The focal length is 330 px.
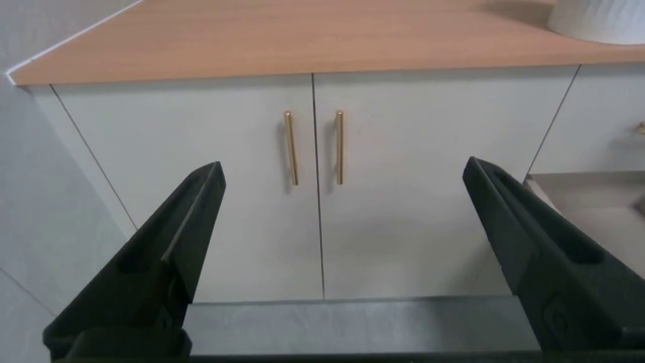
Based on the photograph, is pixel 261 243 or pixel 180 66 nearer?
pixel 180 66

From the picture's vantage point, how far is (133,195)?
2.063 ft

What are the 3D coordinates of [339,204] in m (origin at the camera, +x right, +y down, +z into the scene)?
(0.031, 0.035, 0.665)

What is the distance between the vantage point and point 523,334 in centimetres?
92.3

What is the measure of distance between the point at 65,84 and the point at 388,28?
547mm

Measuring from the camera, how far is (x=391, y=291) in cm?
89.8

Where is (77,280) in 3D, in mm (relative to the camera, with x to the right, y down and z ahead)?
(-446, 169, 577)

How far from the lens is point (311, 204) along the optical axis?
66.2 centimetres

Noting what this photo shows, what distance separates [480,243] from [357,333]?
0.43 meters

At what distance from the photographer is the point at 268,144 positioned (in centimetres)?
56.4

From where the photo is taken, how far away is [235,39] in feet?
1.84

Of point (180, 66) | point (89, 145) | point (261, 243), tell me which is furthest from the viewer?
point (261, 243)

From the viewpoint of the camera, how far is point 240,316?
3.197ft

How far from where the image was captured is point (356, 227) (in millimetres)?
714

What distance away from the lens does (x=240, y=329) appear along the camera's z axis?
0.95 metres

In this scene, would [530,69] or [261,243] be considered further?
[261,243]

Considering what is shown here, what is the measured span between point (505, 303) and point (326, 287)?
0.56 metres

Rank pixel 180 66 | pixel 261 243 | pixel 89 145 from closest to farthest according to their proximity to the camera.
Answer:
pixel 180 66
pixel 89 145
pixel 261 243

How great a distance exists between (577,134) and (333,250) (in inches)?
20.90

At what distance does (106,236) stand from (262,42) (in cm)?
49.3

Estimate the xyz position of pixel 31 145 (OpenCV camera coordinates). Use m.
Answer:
(-0.452, -0.065, 0.492)

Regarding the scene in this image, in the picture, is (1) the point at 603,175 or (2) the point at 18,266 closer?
(2) the point at 18,266

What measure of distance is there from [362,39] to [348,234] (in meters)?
0.40
